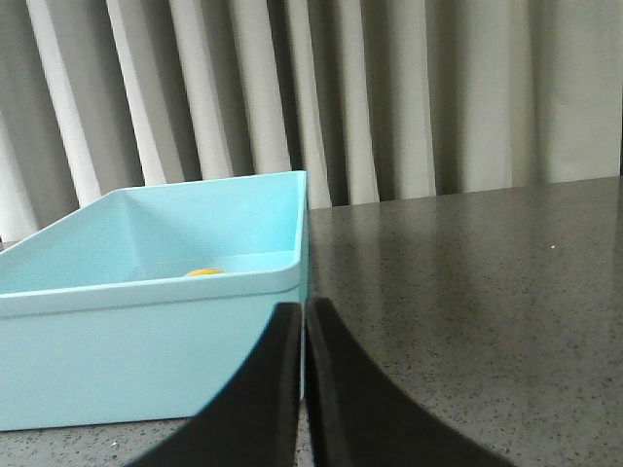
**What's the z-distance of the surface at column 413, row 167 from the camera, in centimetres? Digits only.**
78.9

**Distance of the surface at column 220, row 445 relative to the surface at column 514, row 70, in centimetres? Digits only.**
78.3

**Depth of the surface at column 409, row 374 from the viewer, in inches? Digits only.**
13.3

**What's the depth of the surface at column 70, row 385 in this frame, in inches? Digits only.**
11.9

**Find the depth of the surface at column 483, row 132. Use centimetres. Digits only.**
76.5

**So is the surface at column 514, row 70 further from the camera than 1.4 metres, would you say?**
No.

